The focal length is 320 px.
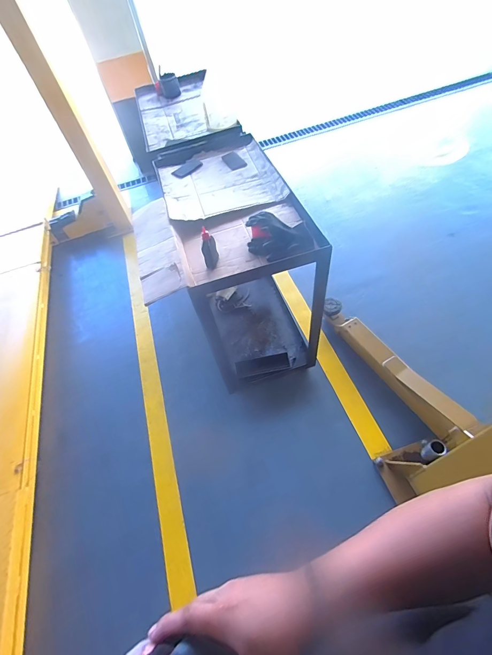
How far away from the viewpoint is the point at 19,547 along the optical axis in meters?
1.264

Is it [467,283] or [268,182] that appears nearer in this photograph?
[268,182]

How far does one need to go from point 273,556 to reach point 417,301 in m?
1.729

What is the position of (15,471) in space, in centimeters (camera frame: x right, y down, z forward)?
(-98.8, 61.7, 137.4)

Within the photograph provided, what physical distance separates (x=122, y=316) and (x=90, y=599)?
141.4 cm

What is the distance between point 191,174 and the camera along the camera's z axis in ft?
4.323

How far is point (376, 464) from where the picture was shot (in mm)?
1372

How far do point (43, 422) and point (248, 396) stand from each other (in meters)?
1.065

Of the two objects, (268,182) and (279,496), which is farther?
(279,496)

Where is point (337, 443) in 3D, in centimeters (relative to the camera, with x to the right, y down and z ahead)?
(42.1, 53.4, 148.0)

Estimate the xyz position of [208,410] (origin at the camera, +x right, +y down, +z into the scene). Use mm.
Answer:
(-191, 420, 1621)

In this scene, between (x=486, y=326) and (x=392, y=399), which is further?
(x=486, y=326)

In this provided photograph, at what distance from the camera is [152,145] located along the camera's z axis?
1530 millimetres

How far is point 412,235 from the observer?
2020 millimetres

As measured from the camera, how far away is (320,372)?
5.406ft

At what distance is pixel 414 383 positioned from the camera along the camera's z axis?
4.595 ft

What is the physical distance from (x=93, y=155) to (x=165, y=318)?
43.33 inches

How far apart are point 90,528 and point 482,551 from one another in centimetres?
176.2

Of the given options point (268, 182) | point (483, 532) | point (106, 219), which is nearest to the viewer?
point (483, 532)

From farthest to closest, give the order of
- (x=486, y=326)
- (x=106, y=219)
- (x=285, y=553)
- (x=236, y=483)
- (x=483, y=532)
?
(x=106, y=219), (x=486, y=326), (x=236, y=483), (x=285, y=553), (x=483, y=532)

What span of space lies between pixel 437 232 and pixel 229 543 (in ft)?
6.572

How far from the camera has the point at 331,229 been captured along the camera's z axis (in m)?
2.253

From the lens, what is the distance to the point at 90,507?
5.215 feet
